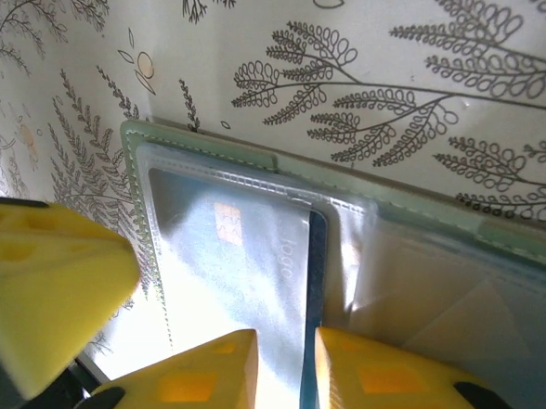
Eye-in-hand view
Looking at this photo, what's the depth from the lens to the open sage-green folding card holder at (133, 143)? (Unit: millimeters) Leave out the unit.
124
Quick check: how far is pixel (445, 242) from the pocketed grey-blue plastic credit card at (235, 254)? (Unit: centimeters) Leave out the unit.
5.9
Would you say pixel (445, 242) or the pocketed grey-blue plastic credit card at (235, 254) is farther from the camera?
pocketed grey-blue plastic credit card at (235, 254)
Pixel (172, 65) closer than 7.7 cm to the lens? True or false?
False.
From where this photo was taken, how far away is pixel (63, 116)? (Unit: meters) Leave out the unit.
0.153
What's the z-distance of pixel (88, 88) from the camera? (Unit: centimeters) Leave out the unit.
13.1
